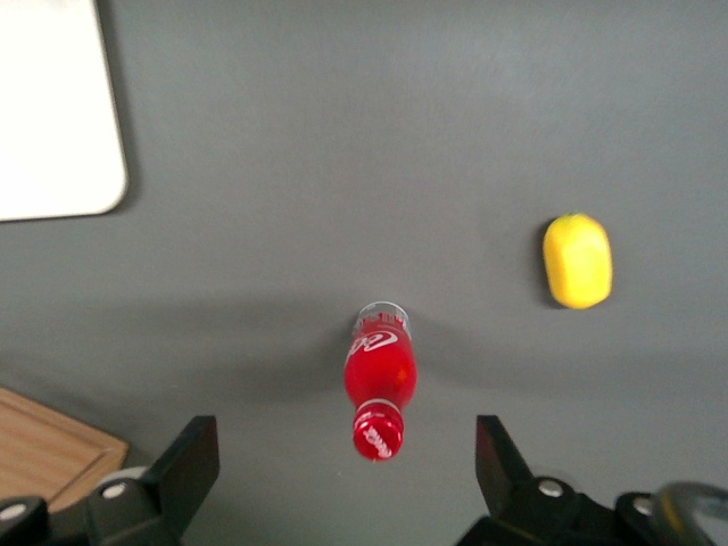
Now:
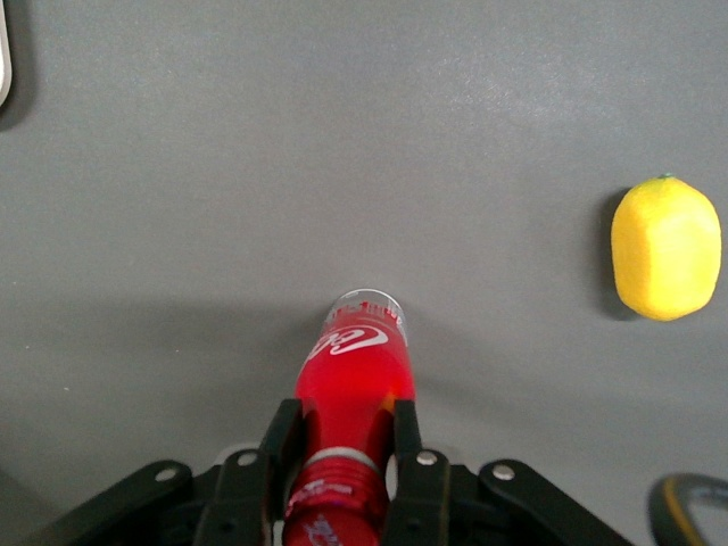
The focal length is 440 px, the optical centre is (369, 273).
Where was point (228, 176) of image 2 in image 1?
[278, 233]
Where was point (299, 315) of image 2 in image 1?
[334, 323]
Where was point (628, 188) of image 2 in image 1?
[551, 219]
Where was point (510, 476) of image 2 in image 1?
on the gripper
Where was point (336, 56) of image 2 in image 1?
[345, 147]
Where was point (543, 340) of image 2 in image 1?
[503, 326]
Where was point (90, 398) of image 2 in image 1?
[194, 390]
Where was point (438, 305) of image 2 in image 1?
[429, 308]
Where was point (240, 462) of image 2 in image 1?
on the gripper
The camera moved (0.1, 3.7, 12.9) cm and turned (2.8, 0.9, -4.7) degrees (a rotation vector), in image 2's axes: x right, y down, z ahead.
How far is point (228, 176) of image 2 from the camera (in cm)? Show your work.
In image 1: (278, 233)
Lens distortion: small
Without the rotation = (278, 233) rotated by (-2.8, -0.9, 4.7) degrees = (274, 247)
Shift in y = 247 - 176 = 71 px
Pixels from centre = 247 - 273 = -26 px
Depth = (focal length × move down - pixels from centre × move ahead) / shift = (440 × 3.7 - (-26) × 12.9) / 71 = (1628 - (-335.4)) / 71 = 1963.4 / 71 = 27.7 cm
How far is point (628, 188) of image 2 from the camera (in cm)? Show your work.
In image 1: (551, 219)
Lens distortion: small
Without the rotation = (551, 219) rotated by (-2.8, -0.9, 4.7) degrees = (545, 256)
Shift in x = 545 - 628 = -83 px
Pixels from centre = 545 - 369 = 176 px
Depth = (focal length × move right - pixels from centre × move ahead) / shift = (440 × 0.1 - 176 × 12.9) / (-83) = (44 - 2270.4) / (-83) = -2226.4 / (-83) = 26.8 cm
